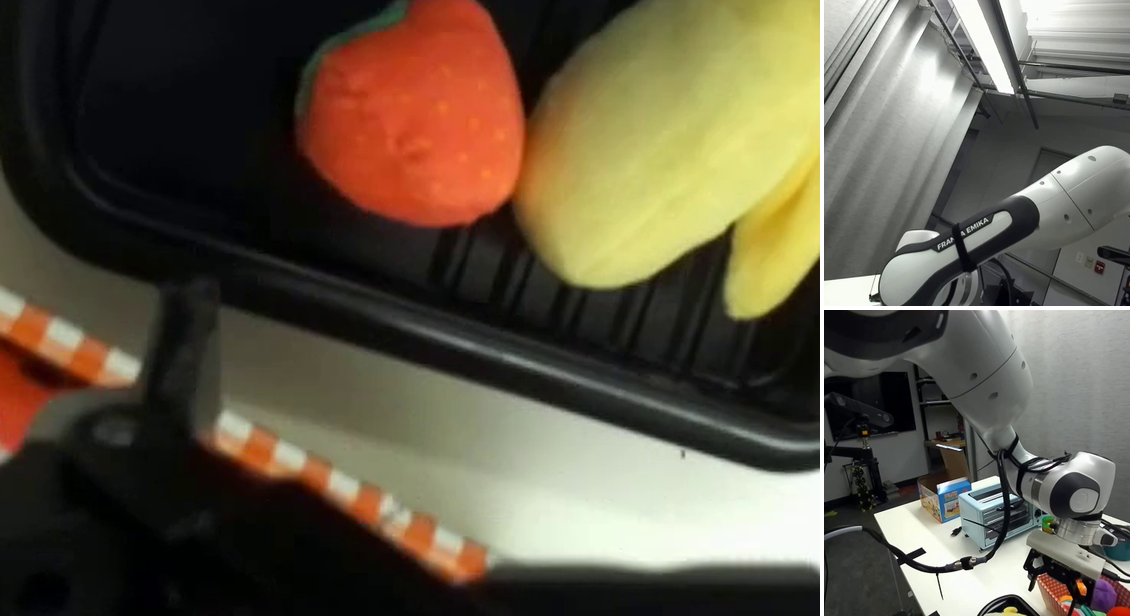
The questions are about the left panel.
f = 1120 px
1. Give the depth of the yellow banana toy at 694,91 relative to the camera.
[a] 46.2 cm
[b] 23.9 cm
[b]
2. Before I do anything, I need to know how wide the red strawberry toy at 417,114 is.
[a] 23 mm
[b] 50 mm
[b]
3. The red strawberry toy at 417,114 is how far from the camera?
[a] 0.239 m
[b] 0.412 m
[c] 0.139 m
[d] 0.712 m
[a]
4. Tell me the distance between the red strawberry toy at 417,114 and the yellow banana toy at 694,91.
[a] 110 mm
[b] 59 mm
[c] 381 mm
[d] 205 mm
[b]
